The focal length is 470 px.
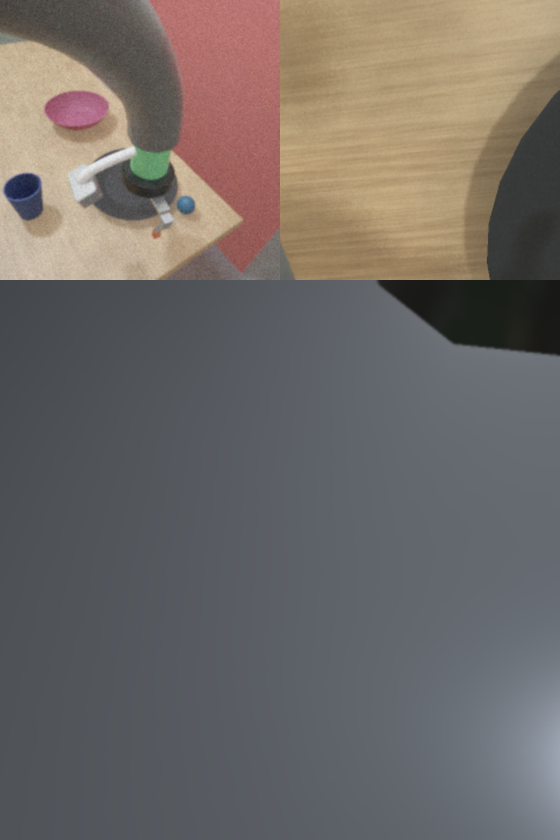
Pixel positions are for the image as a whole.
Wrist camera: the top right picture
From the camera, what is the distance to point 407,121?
0.184 meters

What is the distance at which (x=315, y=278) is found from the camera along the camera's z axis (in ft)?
0.749

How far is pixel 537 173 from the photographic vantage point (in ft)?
0.547

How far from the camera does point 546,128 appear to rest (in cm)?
15.5
